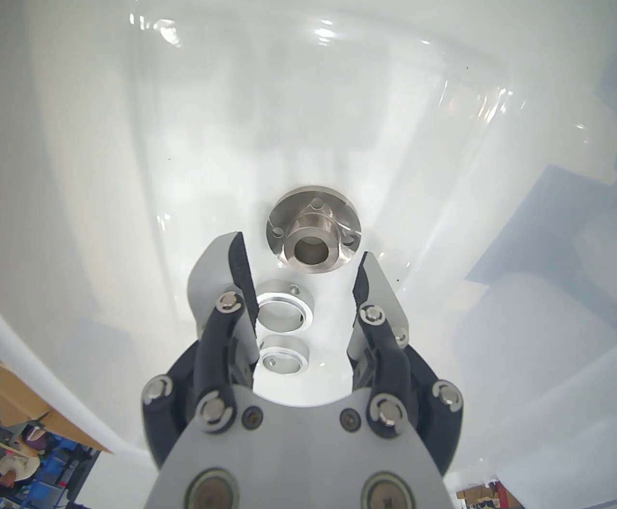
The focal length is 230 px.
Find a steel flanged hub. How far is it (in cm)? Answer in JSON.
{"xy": [313, 236], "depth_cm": 11.9}
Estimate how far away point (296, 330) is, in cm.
18.0
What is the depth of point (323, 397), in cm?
27.3
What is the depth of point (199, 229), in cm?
15.2
